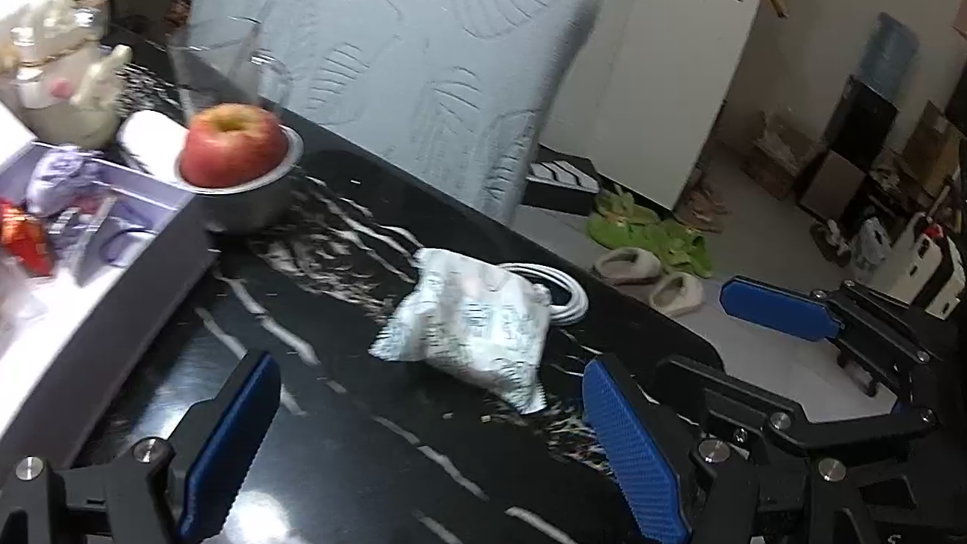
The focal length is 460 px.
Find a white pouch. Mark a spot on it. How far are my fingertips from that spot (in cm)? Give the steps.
Where the fingertips would meet: pixel (426, 351), depth ~ 13.1 cm
White pouch: pixel (476, 321), depth ~ 24.6 cm
Ahead = object depth - fingertip depth = 24.6 - 13.1 = 11.5 cm
Right of the fingertips ~ 2.7 cm
Down from the fingertips ~ 1.4 cm
Total distance = sqrt(ahead**2 + right**2 + down**2) = sqrt(11.5**2 + 2.7**2 + 1.4**2) = 11.9 cm
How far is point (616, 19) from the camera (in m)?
1.278
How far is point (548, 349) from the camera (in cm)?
27.7
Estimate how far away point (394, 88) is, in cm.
50.0
